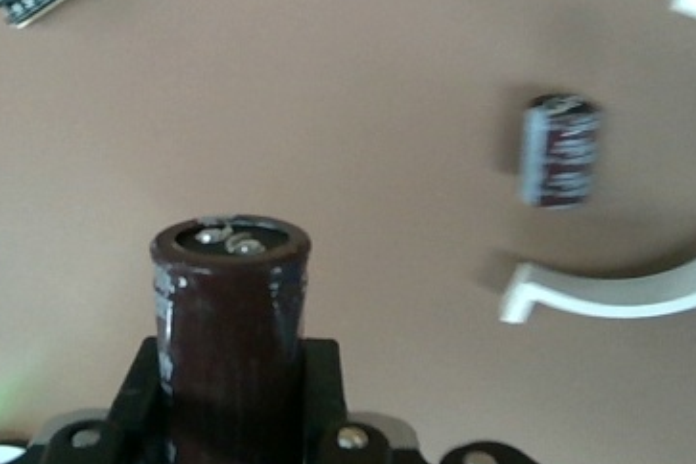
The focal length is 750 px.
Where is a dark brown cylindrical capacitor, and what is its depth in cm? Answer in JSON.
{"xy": [229, 271], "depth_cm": 13.2}
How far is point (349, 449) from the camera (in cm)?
11.4
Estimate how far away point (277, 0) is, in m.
0.371
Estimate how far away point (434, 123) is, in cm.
37.2
